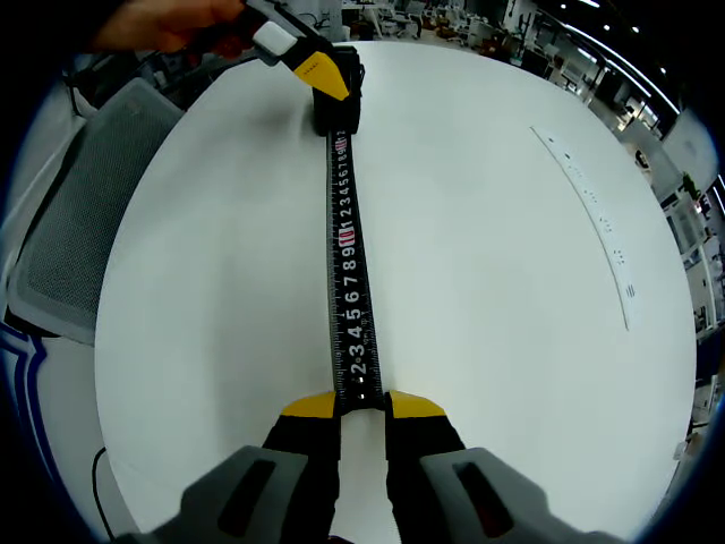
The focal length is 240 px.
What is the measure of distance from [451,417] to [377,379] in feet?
0.183

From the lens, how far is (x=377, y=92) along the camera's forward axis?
0.789ft

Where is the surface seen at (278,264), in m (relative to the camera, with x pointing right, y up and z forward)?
(-0.059, 0.010, 0.153)

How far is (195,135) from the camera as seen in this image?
0.732 ft

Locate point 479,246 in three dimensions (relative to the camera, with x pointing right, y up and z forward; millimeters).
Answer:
(82, 24, 159)

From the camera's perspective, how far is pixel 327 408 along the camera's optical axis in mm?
88

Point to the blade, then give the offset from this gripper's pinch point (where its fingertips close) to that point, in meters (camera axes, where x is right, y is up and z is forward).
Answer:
[346, 272], offset (-0.016, 0.066, 0.012)

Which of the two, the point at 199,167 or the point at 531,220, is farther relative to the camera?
the point at 199,167

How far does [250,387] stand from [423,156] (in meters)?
0.224

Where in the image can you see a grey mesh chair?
(85,227)

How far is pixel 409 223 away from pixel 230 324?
0.141 meters

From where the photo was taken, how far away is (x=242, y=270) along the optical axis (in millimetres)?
151

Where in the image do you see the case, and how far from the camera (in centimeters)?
(334,104), 16.7 centimeters

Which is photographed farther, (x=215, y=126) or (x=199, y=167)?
(x=215, y=126)

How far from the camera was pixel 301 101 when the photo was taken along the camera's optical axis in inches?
9.20

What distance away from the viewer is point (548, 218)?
0.566ft

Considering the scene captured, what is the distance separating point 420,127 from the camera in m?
0.209

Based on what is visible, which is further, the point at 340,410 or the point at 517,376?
the point at 517,376

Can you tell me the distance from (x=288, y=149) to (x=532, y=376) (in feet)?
0.911

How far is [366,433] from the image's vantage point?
0.384ft
